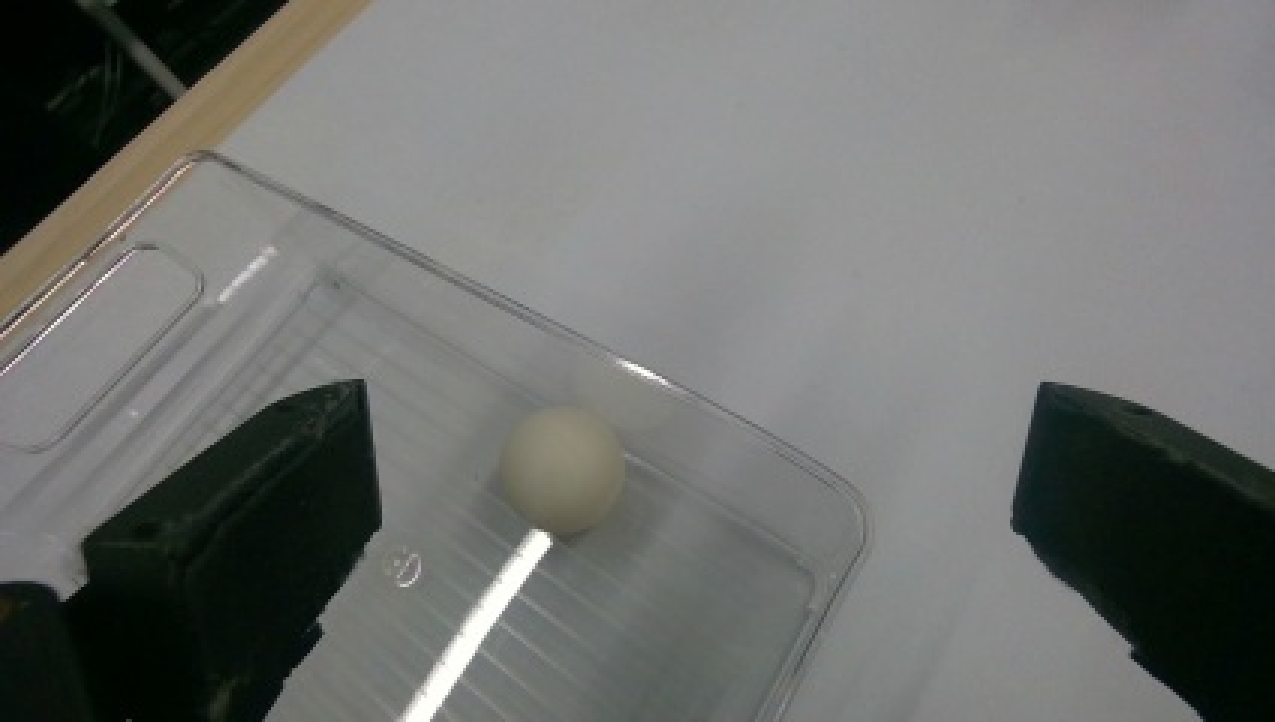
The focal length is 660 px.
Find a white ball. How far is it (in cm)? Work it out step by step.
Pixel: (563, 452)
Endpoints: (521, 425), (606, 510)
Apparent size = √((606 - 521)² + (510 - 425)²) = 120 px
True size ≈ 3.8 cm
Distance from the camera = focal length × true size / apparent size = 660 × 3.8 / 120 = 20.9 cm
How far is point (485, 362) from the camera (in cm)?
26.7
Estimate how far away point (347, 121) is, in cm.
34.8
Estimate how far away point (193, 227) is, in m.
0.334
